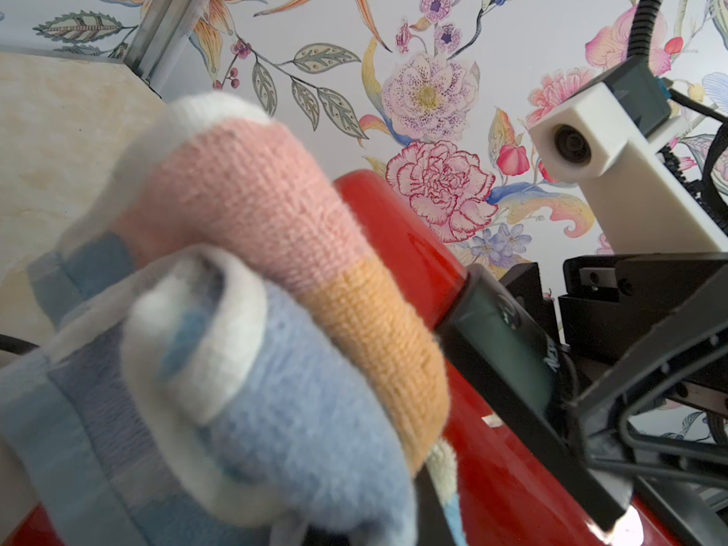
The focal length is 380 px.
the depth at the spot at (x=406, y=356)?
6.9 centimetres.
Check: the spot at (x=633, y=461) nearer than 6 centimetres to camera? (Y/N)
N.
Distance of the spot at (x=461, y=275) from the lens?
12.9 centimetres.
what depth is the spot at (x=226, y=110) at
6.1 centimetres.
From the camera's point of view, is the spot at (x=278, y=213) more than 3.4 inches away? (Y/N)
N.
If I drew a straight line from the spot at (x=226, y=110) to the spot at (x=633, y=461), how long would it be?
13.6 centimetres.
